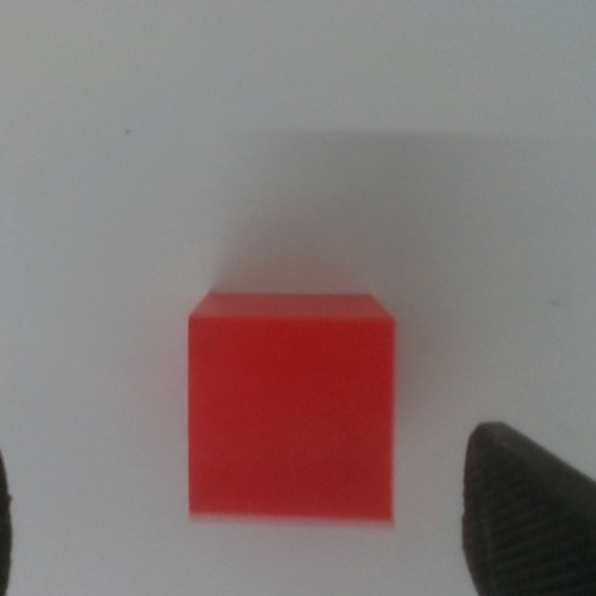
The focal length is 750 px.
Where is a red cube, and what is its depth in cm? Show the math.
Location: (292, 406)
Endpoints: (190, 407), (394, 410)
Size in the image = √((394 - 190)² + (410 - 407)²) = 204 px
Physical size ≈ 4.6 cm
Depth = focal length × physical size / size in the image = 750 × 4.6 / 204 = 16.9 cm
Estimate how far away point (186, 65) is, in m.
0.219
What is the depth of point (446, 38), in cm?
21.4
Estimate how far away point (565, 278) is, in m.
0.220
